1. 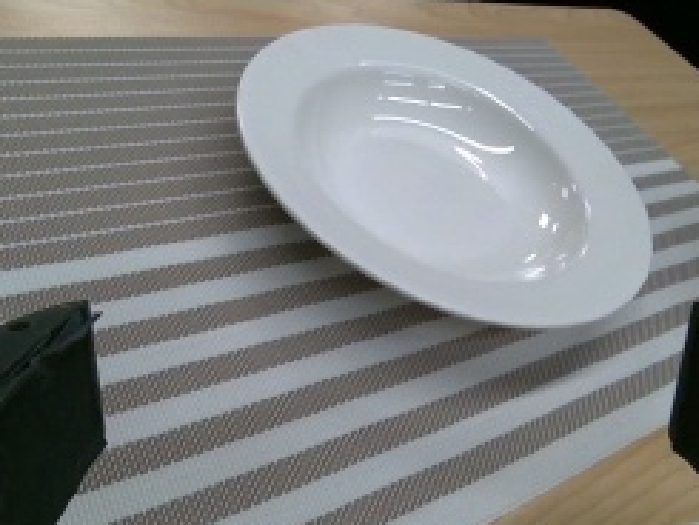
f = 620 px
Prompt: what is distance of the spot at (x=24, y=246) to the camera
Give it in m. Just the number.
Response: 0.230

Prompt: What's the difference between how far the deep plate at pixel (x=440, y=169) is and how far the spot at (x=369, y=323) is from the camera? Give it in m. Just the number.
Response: 0.086

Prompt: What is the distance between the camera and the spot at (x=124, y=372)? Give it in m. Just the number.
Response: 0.209

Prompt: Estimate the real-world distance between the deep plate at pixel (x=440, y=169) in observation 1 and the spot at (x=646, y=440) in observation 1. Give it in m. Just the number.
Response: 0.169

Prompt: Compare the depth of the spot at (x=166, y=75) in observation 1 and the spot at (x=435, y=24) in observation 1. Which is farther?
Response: spot at (x=435, y=24) in observation 1

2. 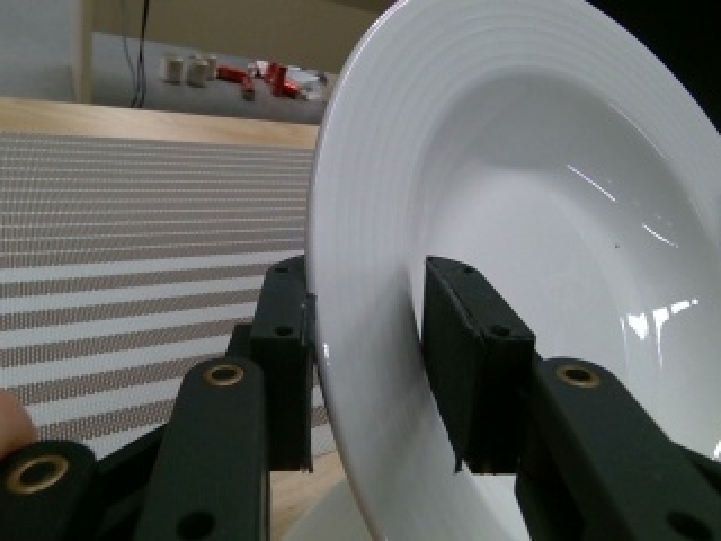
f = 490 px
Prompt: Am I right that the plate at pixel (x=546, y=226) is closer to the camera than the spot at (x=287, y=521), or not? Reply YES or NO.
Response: YES.

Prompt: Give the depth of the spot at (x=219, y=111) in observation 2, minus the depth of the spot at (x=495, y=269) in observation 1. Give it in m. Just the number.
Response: 1.602

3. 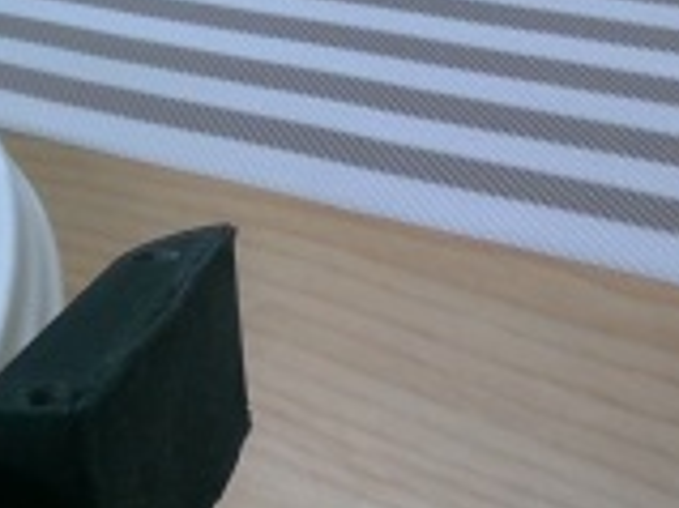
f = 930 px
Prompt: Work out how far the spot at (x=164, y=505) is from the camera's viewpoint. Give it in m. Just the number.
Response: 0.080

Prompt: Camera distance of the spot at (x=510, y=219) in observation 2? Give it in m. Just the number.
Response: 0.170

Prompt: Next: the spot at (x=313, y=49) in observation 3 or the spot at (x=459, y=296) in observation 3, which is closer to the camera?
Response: spot at (x=459, y=296) in observation 3

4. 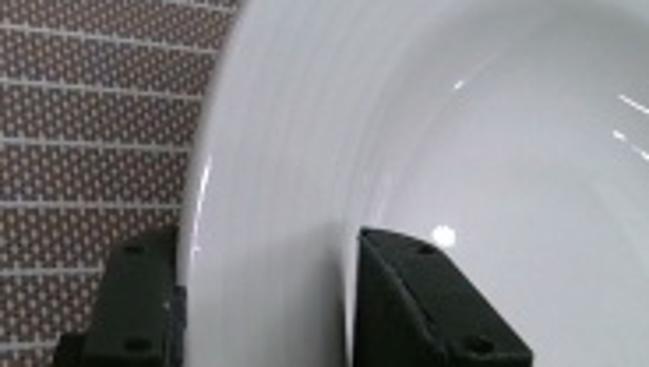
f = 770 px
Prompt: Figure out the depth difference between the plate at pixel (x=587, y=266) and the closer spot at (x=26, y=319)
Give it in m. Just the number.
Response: 0.062

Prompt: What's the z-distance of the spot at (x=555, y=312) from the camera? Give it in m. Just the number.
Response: 0.172

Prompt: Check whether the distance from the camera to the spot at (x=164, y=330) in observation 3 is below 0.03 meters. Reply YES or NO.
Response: NO.

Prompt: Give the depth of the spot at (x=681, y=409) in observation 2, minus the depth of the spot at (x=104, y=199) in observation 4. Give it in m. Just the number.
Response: 0.042

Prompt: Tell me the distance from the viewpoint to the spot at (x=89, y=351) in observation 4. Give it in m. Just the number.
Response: 0.072

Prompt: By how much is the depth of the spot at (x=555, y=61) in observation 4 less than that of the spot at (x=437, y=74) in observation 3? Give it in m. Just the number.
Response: 0.088

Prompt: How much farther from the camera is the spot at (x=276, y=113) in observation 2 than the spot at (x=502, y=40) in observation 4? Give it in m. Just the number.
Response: 1.903

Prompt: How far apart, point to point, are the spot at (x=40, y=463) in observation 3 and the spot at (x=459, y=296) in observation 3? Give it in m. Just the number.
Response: 0.155

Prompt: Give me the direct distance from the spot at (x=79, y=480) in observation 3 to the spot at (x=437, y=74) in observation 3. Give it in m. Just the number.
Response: 0.215

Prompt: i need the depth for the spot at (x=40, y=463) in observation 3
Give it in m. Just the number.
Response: 0.069

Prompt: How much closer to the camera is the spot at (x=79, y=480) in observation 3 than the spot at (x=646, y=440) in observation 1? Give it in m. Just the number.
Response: 0.197

